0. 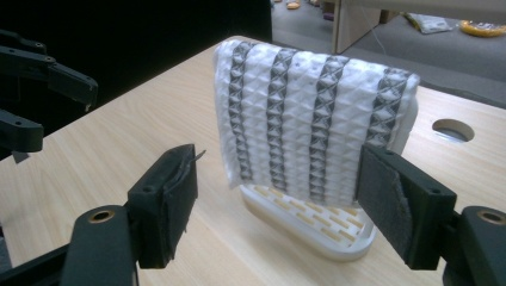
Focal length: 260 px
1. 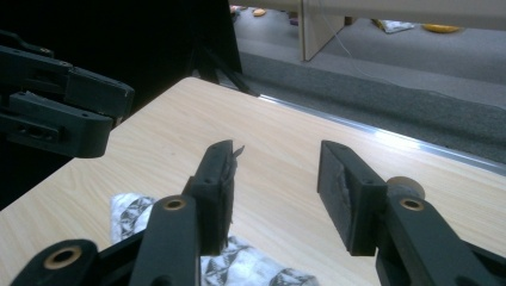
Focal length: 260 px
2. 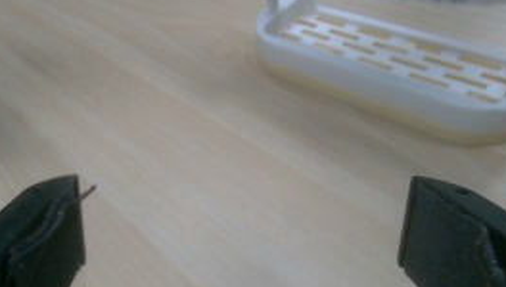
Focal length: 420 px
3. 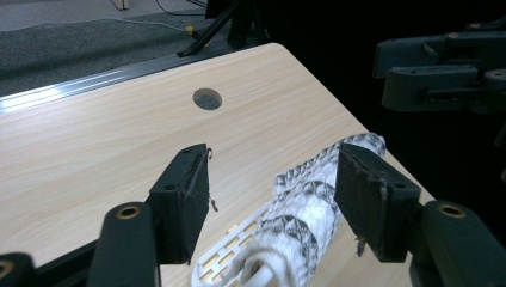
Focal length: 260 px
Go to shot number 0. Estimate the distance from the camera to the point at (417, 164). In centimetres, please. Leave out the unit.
32.8
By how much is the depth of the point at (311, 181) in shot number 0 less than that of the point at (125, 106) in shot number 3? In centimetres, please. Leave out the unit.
16.5
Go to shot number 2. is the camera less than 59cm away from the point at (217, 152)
Yes.
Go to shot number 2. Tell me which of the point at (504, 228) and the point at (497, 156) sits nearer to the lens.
point at (504, 228)
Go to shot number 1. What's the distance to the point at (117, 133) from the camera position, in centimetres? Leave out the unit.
54.3
